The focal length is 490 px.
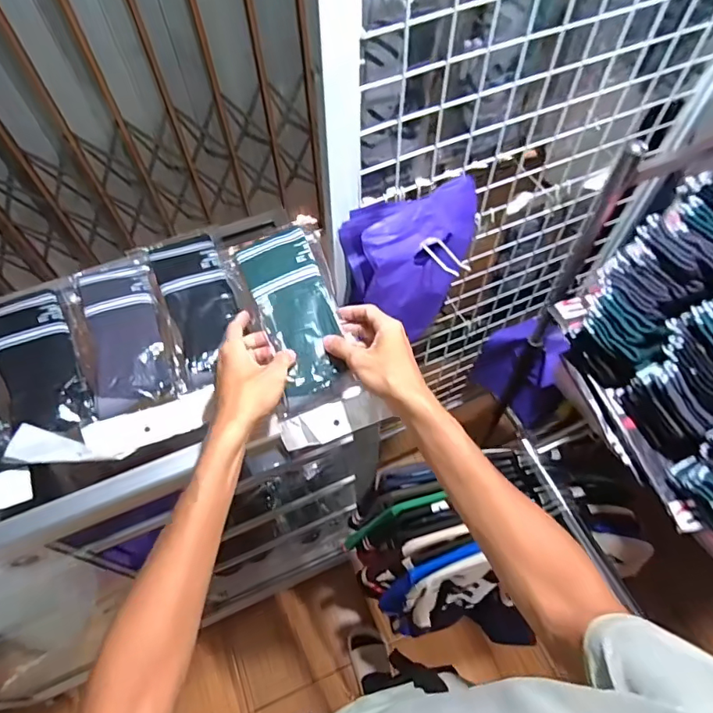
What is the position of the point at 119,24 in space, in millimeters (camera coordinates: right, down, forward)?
(-654, -911, 1374)

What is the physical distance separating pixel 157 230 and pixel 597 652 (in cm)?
195.2

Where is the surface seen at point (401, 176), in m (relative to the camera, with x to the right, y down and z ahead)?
(0.059, -0.236, 0.657)

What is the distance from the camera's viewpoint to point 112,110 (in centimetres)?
148.0

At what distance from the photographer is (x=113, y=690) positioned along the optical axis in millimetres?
335

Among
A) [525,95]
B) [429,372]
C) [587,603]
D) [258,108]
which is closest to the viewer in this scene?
[587,603]

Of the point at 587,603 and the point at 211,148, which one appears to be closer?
the point at 587,603

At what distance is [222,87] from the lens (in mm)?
1652

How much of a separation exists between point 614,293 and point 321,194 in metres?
0.352

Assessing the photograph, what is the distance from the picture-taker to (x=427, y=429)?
0.489 meters

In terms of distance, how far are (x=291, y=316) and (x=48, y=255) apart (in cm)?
165.2

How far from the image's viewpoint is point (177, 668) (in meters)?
0.361

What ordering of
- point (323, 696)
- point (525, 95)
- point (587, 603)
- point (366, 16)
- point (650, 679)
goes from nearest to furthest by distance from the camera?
point (650, 679) → point (587, 603) → point (366, 16) → point (525, 95) → point (323, 696)

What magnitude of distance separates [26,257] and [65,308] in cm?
140.3

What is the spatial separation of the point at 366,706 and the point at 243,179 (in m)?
1.756

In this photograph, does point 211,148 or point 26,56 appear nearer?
point 26,56

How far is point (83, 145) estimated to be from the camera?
1562 millimetres

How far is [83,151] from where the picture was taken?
1.576m

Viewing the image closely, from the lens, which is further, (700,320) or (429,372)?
(429,372)

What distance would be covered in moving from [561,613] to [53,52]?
5.781 feet

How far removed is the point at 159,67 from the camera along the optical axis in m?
1.457

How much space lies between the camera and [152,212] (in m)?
1.853

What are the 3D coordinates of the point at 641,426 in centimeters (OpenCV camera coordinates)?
(31.0, 7.7, 53.8)
